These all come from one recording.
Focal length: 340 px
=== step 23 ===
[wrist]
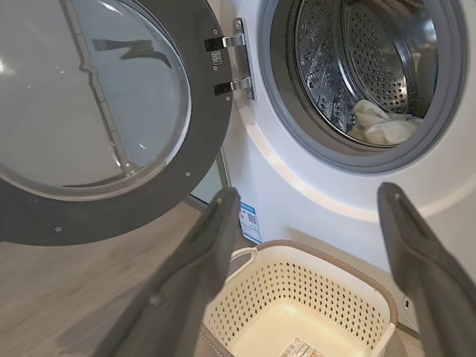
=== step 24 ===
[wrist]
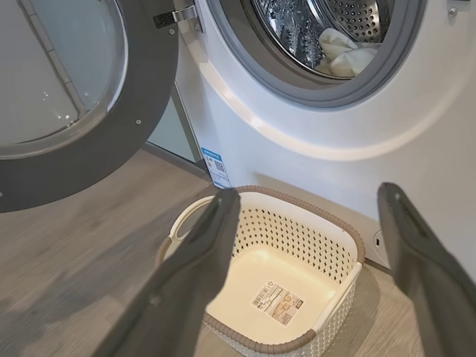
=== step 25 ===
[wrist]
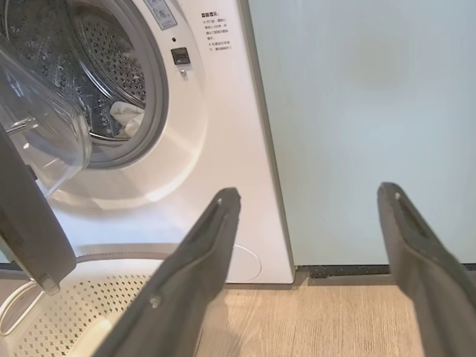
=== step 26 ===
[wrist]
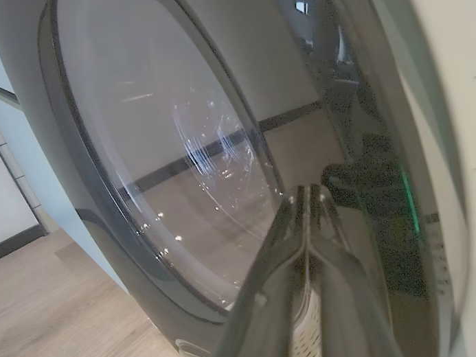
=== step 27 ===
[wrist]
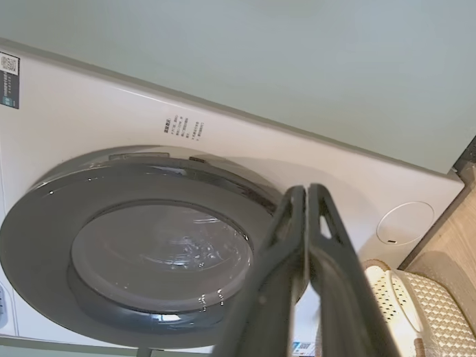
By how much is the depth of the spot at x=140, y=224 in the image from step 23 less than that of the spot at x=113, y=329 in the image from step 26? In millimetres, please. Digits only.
206
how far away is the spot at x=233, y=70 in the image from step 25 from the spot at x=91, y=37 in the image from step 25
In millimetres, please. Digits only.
340
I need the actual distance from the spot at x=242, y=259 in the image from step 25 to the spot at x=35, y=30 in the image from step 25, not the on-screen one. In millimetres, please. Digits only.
554
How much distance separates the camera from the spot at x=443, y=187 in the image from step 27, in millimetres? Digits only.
513
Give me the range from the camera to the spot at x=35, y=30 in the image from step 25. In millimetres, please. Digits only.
649
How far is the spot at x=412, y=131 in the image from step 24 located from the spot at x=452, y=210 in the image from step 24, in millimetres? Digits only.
116
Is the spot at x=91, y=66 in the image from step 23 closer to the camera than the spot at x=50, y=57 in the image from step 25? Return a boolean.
True
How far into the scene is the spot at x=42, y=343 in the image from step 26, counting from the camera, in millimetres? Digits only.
816
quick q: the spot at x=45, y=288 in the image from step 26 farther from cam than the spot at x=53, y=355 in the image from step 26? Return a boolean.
True
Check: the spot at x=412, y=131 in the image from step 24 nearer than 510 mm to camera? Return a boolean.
True
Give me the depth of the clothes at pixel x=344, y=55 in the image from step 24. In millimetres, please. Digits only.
527
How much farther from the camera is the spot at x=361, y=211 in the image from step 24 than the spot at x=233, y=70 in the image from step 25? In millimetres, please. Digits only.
78
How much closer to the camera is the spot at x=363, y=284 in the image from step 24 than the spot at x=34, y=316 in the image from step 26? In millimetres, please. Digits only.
318
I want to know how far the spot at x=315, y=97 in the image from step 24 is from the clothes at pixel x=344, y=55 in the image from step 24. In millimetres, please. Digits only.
132
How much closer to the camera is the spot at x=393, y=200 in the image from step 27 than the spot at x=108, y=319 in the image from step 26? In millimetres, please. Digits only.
299
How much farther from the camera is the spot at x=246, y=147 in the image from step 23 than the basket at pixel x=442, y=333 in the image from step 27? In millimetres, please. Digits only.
231
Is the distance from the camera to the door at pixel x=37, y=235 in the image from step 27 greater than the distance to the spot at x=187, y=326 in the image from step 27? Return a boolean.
False
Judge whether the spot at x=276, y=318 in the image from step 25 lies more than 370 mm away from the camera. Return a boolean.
True
